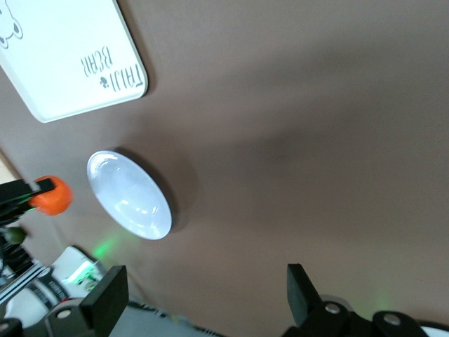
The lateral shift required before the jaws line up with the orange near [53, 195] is 26.9 centimetres to the left.
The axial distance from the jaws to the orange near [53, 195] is 27.9 centimetres.
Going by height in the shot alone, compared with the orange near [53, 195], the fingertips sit lower.
